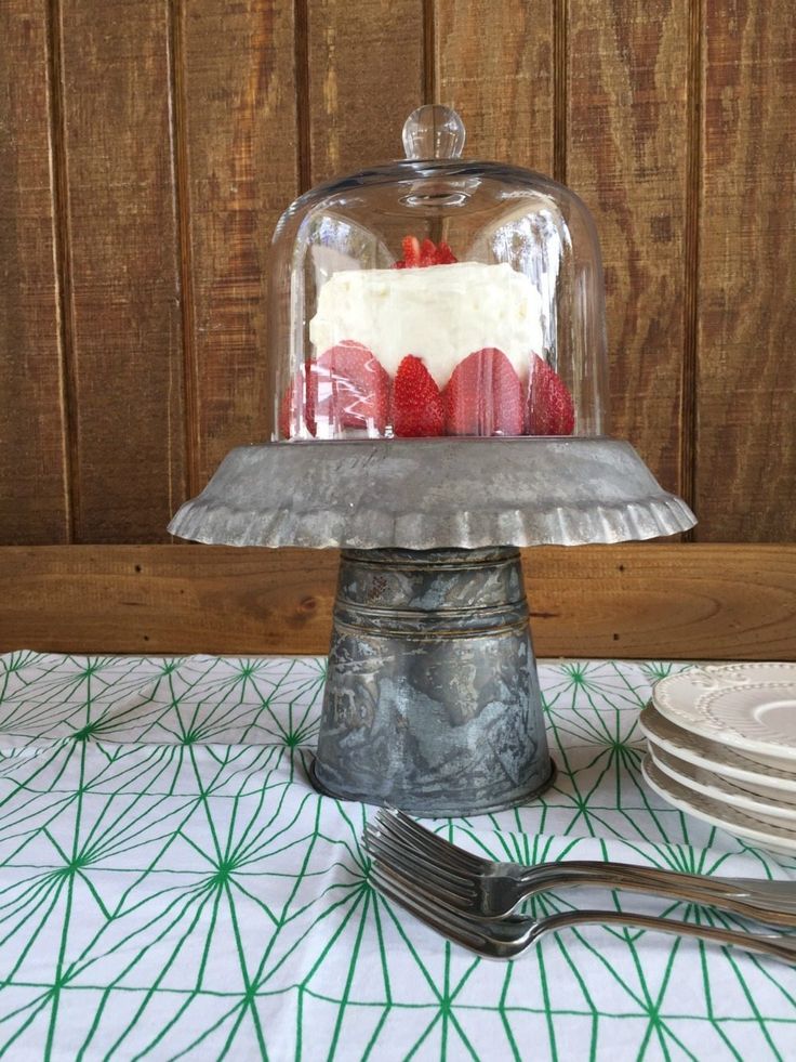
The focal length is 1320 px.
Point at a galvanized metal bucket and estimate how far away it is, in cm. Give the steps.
Pixel: (432, 683)
Endpoints: (425, 551), (438, 813)
Apparent size = √((438 - 425)² + (813 - 551)²) = 262 px
Actual size ≈ 12.6 cm
Distance from the camera = focal length · actual size / apparent size = 1320 · 12.6 / 262 = 63.5 cm
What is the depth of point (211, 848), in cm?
59.3
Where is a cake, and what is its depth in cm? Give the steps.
Pixel: (428, 354)
Endpoints: (314, 354), (543, 350)
Apparent size = √((543 - 314)² + (354 - 350)²) = 229 px
Actual size ≈ 11.0 cm
Distance from the camera = focal length · actual size / apparent size = 1320 · 11.0 / 229 = 63.4 cm
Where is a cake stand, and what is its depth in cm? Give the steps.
Pixel: (433, 597)
Endpoints: (424, 813), (437, 441)
Apparent size = √((437 - 424)² + (813 - 441)²) = 372 px
Actual size ≈ 17.7 cm
Distance from the camera = focal length · actual size / apparent size = 1320 · 17.7 / 372 = 62.8 cm
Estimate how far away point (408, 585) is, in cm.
62.7
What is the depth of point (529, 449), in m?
0.589
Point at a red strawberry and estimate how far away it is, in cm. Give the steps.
Pixel: (350, 389)
Endpoints: (339, 343), (370, 433)
Apparent size = √((370 - 339)² + (433 - 343)²) = 95 px
Actual size ≈ 4.7 cm
Distance from the camera = focal length · actual size / apparent size = 1320 · 4.7 / 95 = 65.3 cm
